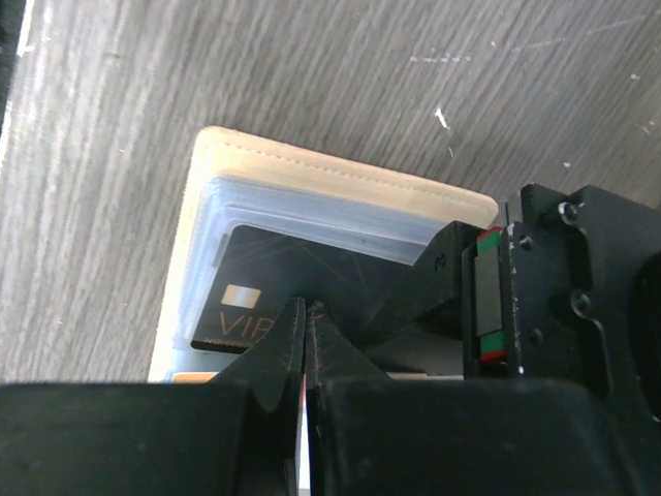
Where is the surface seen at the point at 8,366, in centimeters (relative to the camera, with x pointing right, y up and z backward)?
(-11.0, -4.0, -14.6)

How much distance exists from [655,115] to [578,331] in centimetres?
12.4

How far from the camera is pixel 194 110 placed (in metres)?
0.123

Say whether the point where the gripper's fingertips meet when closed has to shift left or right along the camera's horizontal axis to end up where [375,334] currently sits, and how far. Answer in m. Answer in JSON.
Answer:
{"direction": "right", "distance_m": 0.023}

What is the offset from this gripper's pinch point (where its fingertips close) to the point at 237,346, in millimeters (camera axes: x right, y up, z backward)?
(-23, -14, -5)

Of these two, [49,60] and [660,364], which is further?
[49,60]

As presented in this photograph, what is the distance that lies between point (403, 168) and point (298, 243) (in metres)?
0.045

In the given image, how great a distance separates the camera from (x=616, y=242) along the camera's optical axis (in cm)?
9.8

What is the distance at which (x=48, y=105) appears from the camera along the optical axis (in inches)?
4.44

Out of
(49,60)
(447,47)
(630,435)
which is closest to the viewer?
(630,435)

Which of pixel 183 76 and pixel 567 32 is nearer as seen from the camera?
pixel 183 76

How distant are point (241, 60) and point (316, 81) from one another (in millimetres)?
22

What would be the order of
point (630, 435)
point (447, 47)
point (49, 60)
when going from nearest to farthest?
point (630, 435) → point (49, 60) → point (447, 47)

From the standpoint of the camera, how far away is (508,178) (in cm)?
16.4

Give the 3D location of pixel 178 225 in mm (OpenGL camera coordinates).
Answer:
(-48, 7, -139)

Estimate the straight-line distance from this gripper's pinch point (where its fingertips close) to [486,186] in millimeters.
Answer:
79

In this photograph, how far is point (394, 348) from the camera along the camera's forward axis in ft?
0.458

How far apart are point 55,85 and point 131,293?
0.219ft

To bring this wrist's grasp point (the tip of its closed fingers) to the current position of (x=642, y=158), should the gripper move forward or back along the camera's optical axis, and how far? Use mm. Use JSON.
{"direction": "forward", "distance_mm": 27}

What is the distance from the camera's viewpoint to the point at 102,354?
0.154 m

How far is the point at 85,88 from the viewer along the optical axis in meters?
0.113

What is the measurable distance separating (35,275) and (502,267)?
0.437ft

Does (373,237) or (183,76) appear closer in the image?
(183,76)

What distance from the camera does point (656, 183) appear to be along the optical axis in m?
0.185

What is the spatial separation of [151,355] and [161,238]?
49mm

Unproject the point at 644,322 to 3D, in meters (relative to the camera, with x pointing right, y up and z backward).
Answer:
(0.060, -0.014, -0.087)

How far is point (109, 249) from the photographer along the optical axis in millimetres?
136
